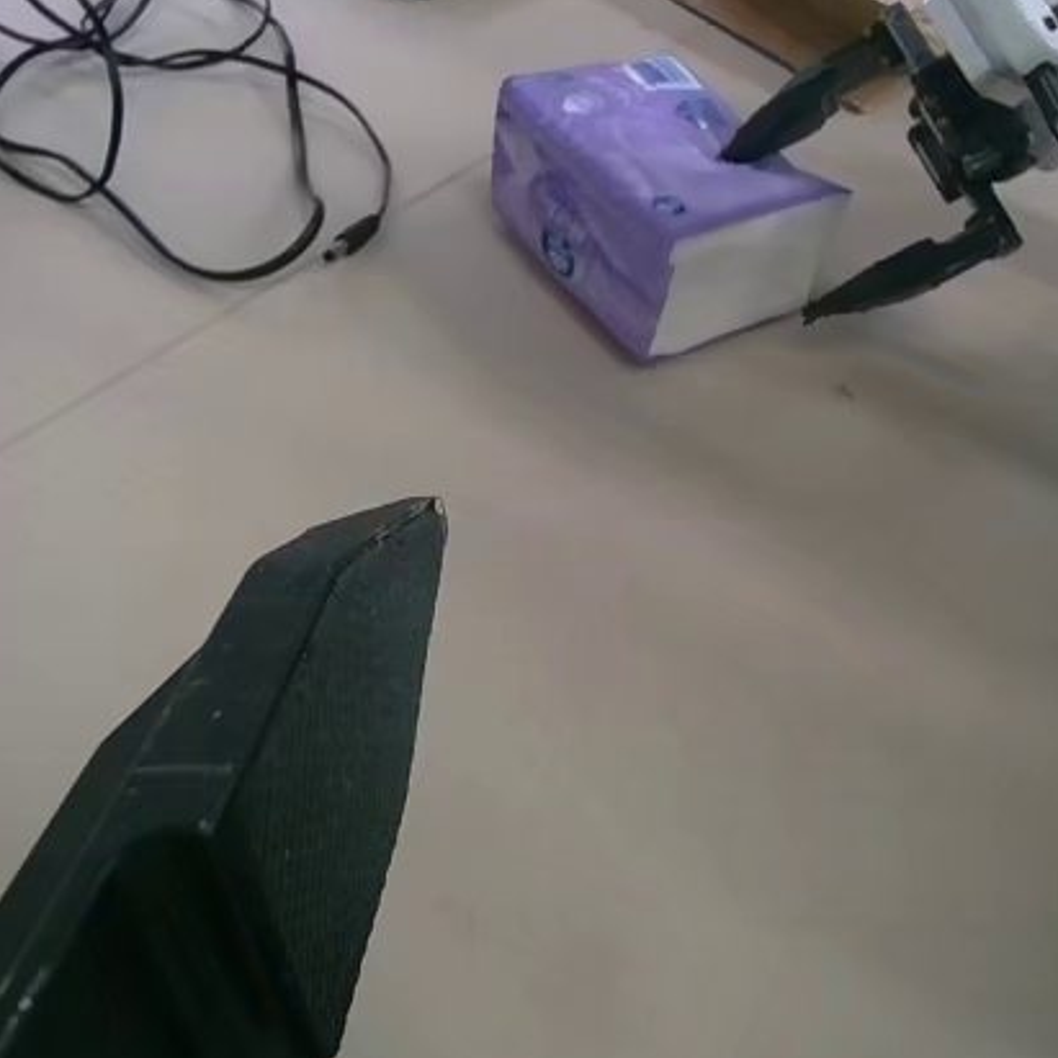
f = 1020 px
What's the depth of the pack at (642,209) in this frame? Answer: approx. 35.6 cm
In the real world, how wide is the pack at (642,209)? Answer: approx. 14.5 cm
